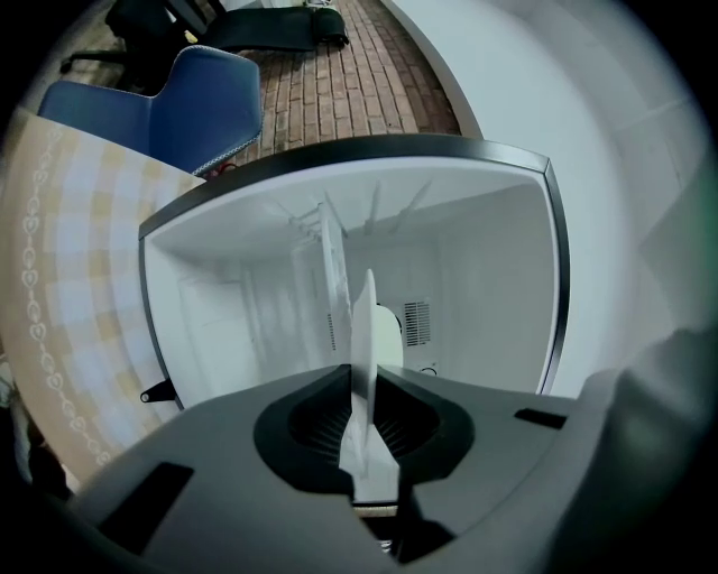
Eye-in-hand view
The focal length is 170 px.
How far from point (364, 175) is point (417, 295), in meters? Best guess: 0.246 metres.
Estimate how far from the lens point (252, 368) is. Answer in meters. I'd say 0.285 metres.
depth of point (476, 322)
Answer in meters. Around 0.216 metres.
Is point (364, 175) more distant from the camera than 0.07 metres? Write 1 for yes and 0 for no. 1
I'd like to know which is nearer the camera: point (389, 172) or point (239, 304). Point (389, 172) sits closer.
